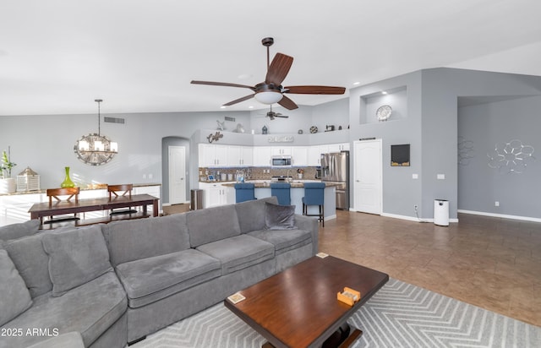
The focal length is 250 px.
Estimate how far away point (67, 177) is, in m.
4.461
